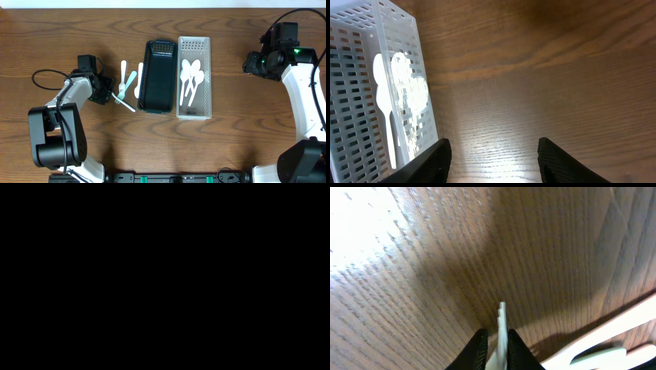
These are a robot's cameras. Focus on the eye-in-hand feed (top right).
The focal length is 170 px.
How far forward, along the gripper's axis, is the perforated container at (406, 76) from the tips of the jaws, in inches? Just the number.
6.0
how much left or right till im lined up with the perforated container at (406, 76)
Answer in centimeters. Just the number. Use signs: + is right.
-12.4
